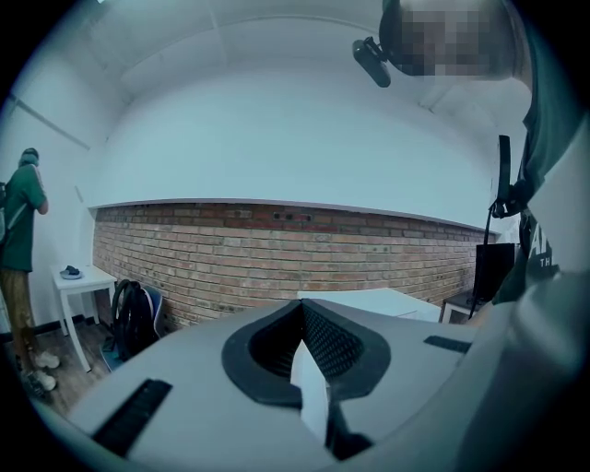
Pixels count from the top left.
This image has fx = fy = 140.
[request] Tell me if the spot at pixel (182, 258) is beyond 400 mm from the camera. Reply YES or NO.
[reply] YES
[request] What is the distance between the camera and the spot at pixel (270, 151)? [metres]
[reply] 0.729 m
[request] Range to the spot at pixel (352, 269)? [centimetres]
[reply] 82.6 cm
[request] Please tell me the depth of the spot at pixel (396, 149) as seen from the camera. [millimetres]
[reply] 798 mm
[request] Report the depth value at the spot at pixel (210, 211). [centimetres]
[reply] 80.7 cm
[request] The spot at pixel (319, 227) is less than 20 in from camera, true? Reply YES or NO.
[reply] NO
